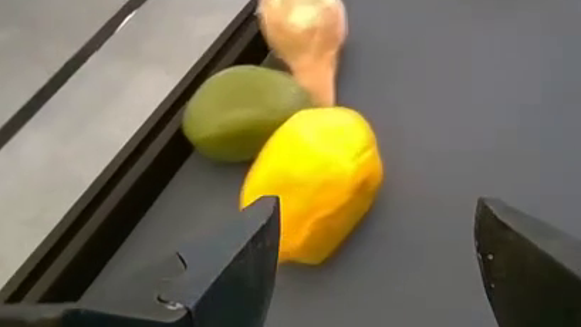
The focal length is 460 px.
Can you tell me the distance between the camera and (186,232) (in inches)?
8.49

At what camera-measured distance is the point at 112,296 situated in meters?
0.07

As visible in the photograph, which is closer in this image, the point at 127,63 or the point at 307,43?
the point at 307,43

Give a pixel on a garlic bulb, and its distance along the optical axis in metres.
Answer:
[304,26], 0.223 metres

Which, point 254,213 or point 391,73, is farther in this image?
point 391,73

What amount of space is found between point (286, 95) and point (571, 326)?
15.4 cm

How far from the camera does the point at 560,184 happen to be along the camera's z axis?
0.607 ft

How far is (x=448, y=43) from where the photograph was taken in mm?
237

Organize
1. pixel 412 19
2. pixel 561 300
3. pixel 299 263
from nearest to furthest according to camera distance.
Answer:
pixel 561 300
pixel 299 263
pixel 412 19

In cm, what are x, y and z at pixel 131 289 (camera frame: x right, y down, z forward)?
(-2.2, 1.7, 6.7)

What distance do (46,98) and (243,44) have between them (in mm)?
1552

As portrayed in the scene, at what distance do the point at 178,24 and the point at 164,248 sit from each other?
1.55m

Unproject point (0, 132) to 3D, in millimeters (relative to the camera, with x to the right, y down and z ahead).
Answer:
(-913, -100, 1551)

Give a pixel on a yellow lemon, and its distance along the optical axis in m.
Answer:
(313, 184), 0.166 m

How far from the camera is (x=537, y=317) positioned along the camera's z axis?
7.6 cm

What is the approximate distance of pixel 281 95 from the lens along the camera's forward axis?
20.3cm

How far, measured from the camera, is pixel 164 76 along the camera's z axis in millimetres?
1527

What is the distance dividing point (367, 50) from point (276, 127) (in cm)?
8.2

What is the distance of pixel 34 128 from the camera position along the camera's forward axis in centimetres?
152.9
